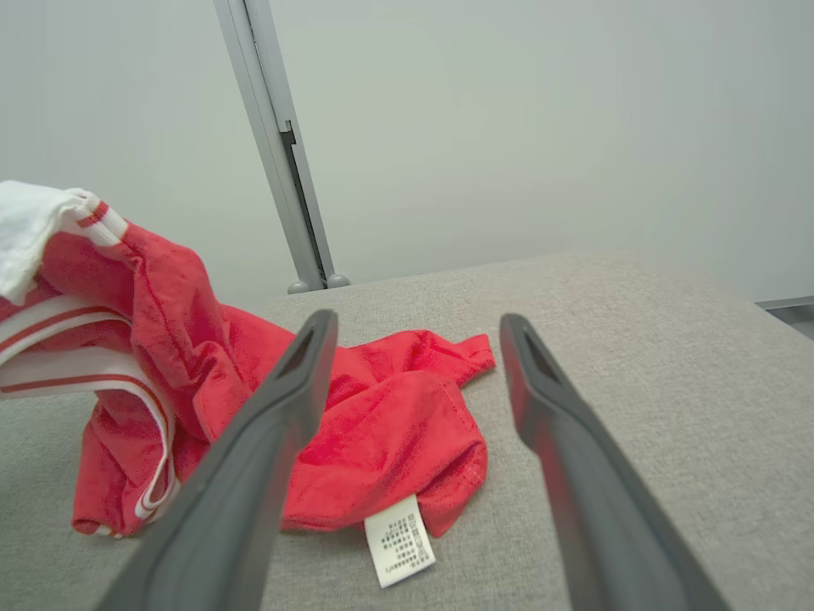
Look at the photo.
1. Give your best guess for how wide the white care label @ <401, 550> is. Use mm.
25 millimeters
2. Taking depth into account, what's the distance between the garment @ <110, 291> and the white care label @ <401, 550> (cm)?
17.0 centimeters
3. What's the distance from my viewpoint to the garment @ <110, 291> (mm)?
180 millimeters
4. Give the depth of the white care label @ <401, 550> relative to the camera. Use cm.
17.7 centimeters
